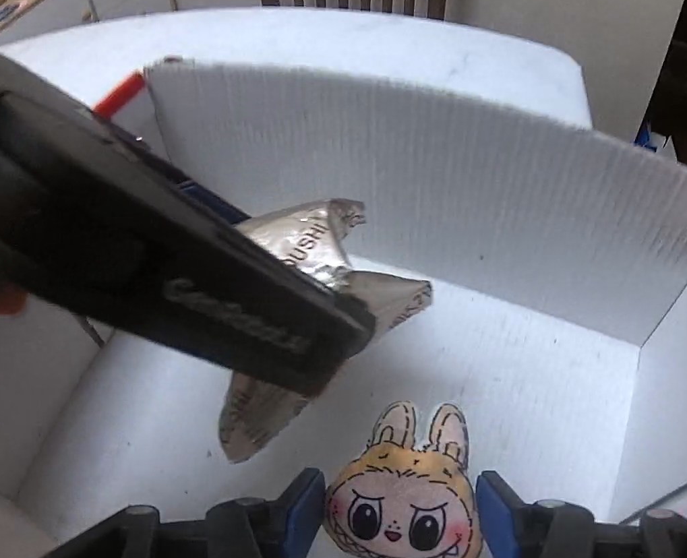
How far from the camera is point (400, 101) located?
0.195 metres

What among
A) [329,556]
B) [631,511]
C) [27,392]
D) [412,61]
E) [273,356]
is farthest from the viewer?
[412,61]

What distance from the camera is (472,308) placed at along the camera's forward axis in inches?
9.86

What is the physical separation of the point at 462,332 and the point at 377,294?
0.283 ft

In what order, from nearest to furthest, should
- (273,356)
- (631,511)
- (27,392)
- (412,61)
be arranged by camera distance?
(273,356), (631,511), (27,392), (412,61)

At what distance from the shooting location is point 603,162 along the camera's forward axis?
17.0cm

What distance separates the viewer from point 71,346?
0.772 ft

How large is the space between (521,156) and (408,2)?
104.8 cm

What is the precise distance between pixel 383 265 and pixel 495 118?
113 millimetres

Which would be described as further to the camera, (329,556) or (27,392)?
(27,392)

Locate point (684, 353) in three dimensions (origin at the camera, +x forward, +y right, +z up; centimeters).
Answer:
(16.2, 13.2, -2.4)

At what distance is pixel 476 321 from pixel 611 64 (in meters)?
1.136

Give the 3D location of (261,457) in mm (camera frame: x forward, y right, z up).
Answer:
(212, -38, -78)

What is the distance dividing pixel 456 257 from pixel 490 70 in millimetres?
252

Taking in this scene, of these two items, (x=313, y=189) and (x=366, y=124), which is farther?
(x=313, y=189)

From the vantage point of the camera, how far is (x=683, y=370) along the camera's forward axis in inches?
6.12

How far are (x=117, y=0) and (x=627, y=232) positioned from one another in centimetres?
130.5

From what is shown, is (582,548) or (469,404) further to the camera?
(469,404)

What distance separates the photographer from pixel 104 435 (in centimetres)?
22.5

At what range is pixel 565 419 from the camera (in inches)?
8.22

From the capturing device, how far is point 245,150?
25.0 cm

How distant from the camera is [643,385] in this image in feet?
0.657

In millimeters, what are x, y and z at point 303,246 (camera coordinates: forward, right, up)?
(170, -14, 11)
